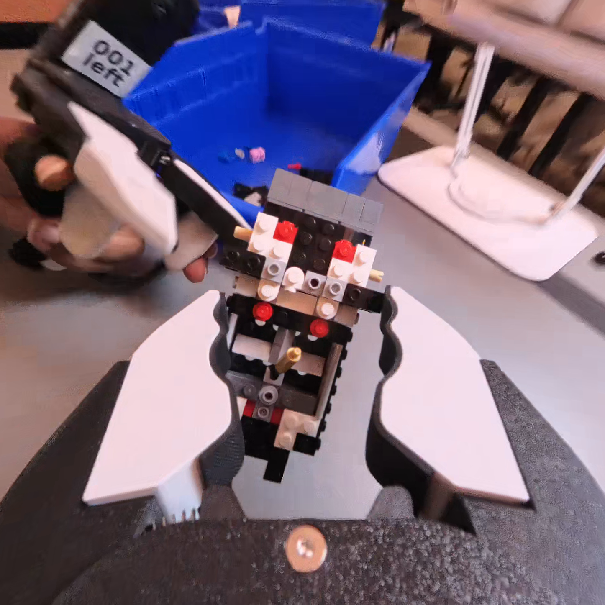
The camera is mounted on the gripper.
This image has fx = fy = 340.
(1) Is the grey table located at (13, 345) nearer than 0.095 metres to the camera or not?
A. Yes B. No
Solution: B.
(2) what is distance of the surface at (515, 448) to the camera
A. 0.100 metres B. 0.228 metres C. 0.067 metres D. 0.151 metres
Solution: C.
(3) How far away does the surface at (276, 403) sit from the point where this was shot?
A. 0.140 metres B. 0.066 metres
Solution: A.
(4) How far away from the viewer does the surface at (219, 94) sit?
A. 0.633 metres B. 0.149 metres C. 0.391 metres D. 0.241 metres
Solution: C.
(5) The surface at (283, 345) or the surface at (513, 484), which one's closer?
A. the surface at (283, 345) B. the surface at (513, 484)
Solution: B.
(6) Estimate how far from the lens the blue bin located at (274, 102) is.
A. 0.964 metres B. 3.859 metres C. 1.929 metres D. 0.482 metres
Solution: D.
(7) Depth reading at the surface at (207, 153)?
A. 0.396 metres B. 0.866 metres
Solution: A.
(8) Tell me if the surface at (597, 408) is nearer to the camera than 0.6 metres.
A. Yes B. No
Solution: A.
